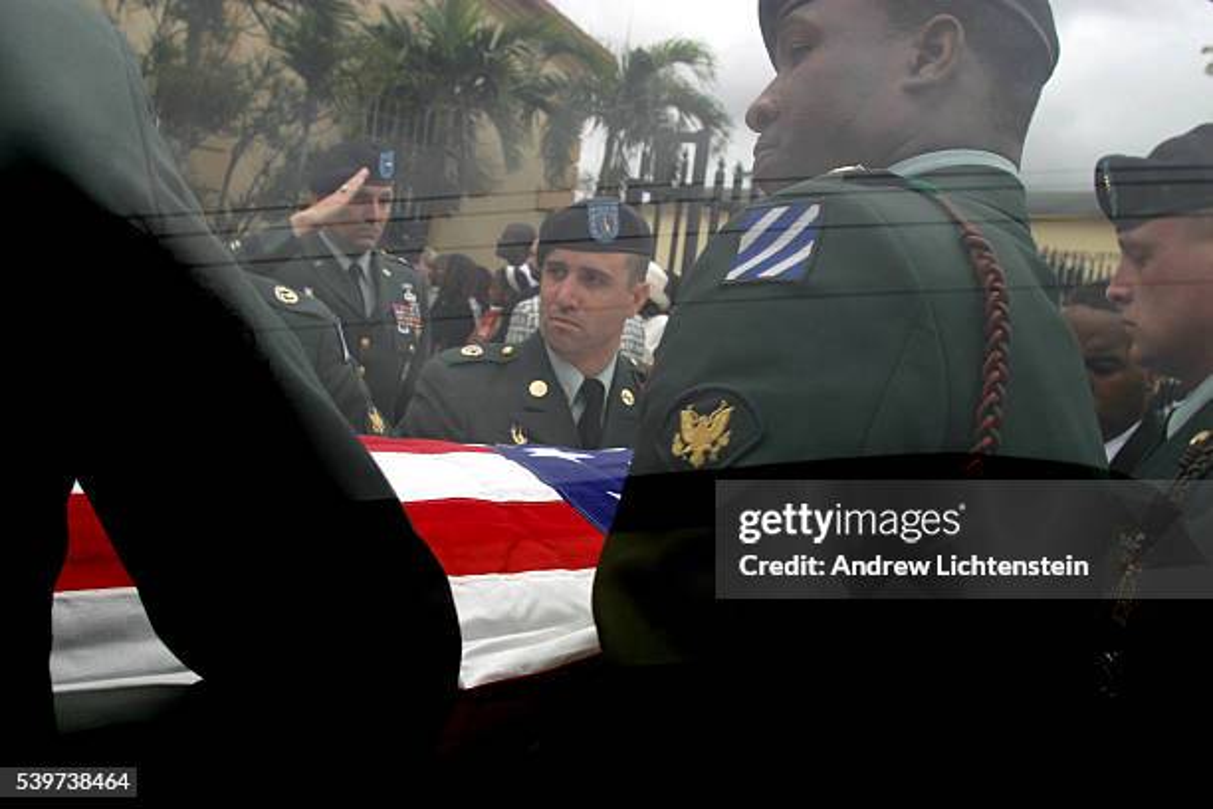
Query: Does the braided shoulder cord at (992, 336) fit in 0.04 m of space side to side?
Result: yes
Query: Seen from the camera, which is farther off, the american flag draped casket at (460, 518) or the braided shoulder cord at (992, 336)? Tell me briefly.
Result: Farther: the american flag draped casket
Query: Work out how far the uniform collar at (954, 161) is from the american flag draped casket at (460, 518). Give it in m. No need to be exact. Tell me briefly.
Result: Around 0.7 m, point to point.
